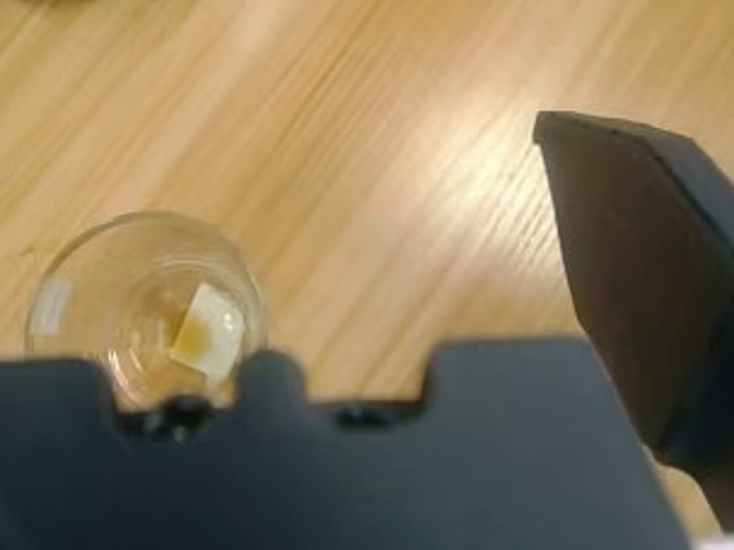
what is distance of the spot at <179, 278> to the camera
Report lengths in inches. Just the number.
11.5
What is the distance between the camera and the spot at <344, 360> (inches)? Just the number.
11.6
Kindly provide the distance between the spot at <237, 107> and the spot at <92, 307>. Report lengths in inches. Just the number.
4.1
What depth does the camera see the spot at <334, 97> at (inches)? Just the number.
12.1
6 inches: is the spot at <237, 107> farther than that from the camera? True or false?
True
